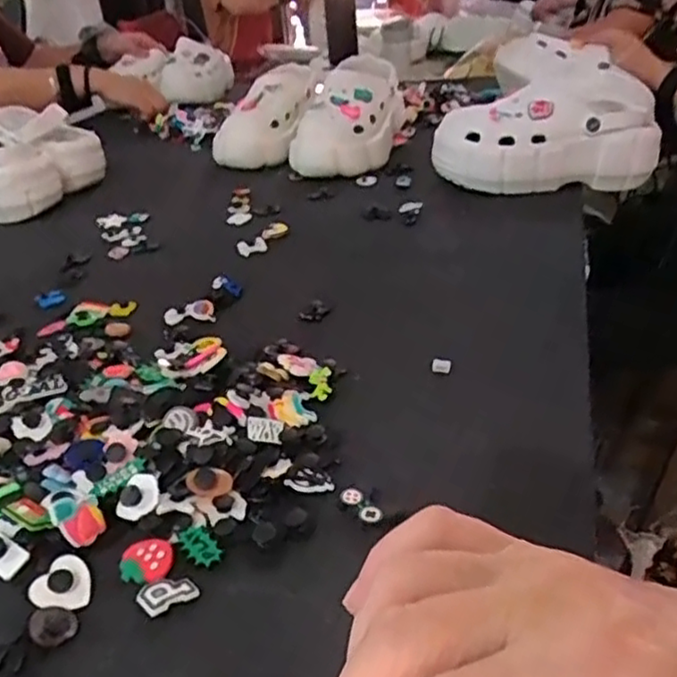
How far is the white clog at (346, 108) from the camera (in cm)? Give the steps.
Edge pixels: (351, 56), (351, 177)
Actual size ≈ 17.2 cm
Size in pixels = 177 − 56 = 121 px
Focal length ≈ 680 px
Depth = focal length × actual size ÷ size in pixels = 680 × 17.2 ÷ 121 = 96.7 cm
